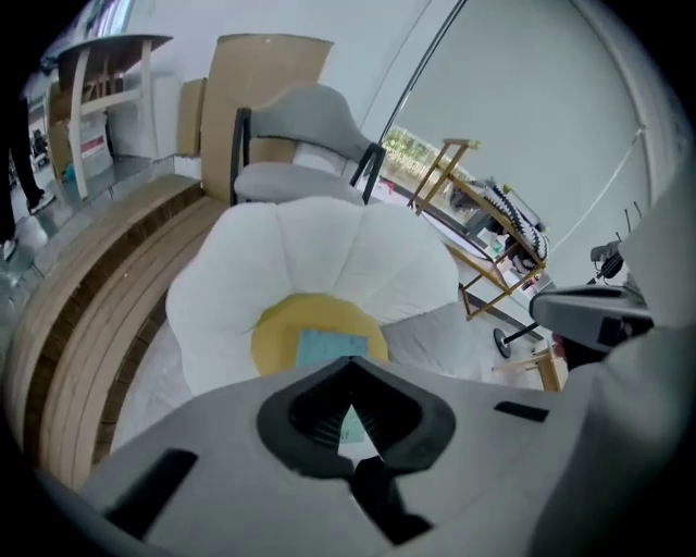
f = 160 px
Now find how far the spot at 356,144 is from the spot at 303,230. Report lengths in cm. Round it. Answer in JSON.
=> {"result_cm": 48}
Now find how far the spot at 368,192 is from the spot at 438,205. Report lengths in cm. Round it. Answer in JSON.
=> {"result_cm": 72}
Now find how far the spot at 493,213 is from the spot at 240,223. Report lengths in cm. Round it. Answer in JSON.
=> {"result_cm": 80}
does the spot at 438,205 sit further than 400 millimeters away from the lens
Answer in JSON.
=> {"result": true}
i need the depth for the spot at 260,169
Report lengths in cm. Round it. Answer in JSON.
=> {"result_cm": 48}
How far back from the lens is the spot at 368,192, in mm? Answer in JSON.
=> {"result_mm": 584}
